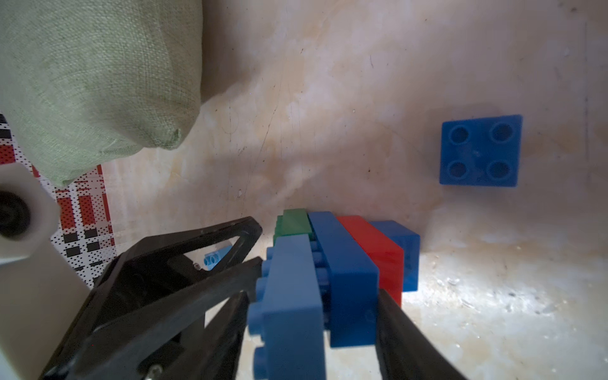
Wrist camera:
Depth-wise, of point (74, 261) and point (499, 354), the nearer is point (499, 354).
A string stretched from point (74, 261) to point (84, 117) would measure 567 mm.
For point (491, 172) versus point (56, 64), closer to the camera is point (491, 172).
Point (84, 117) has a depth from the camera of 164 mm.
